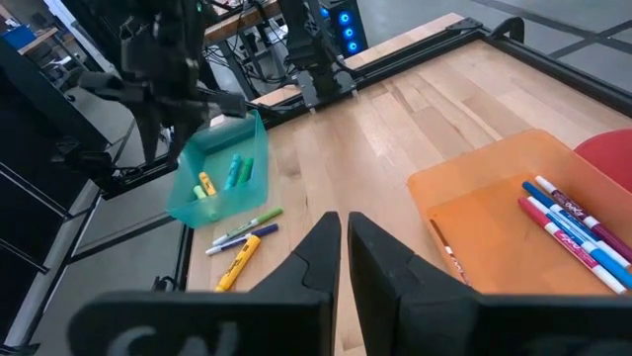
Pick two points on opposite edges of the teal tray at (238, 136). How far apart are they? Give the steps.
True size ≈ 19.8 cm
Edges: (173, 187), (266, 154)
Size in pixels = √((266 - 173)² + (187 - 154)²) = 99 px
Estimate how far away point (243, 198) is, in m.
0.587
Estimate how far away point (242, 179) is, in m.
0.664
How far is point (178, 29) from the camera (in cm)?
36.2
